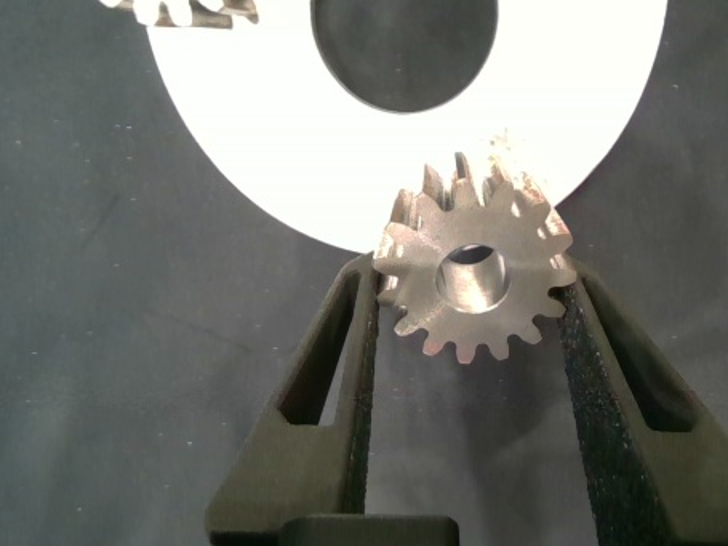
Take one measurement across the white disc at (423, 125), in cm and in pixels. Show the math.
Real span ≈ 12.5 cm
Edge pixels: (188, 125), (624, 125)
Span in pixels = 624 - 188 = 436 px
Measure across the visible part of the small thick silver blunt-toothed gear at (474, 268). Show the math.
Real span ≈ 4.0 cm
Edge pixels: (441, 349), (511, 179)
Span in pixels = √((511 - 441)² + (349 - 179)²) = 184 px
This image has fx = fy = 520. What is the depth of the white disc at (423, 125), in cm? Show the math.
Depth = focal length · real span / span in pixels = 520 · 12.5 / 436 = 14.9 cm
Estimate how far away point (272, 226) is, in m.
0.170
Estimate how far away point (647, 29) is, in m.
0.136
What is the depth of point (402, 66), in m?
0.149
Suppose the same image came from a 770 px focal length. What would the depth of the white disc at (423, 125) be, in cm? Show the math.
Depth = focal length · real span / span in pixels = 770 · 12.5 / 436 = 22.1 cm
